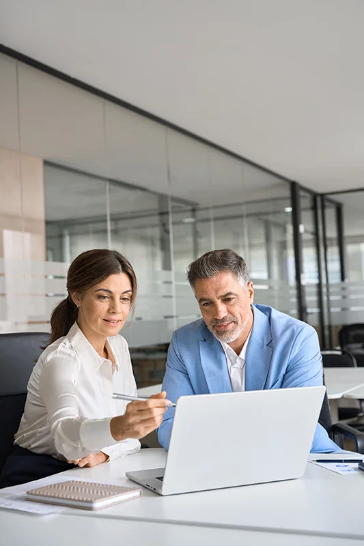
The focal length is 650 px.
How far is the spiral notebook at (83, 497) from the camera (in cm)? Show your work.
Opposite edges: (26, 498), (141, 490)
Real size ~ 26.8 cm
Size in the image = sqrt((141 - 26)**2 + (498 - 490)**2) = 115 px
Depth = focal length * real size / size in the image = 650 * 26.8 / 115 = 151.5 cm
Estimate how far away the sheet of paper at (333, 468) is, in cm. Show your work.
Opposite edges: (313, 463), (358, 465)
Real size ~ 12.5 cm
Size in the image = sqrt((358 - 313)**2 + (465 - 463)**2) = 45 px
Depth = focal length * real size / size in the image = 650 * 12.5 / 45 = 180.6 cm
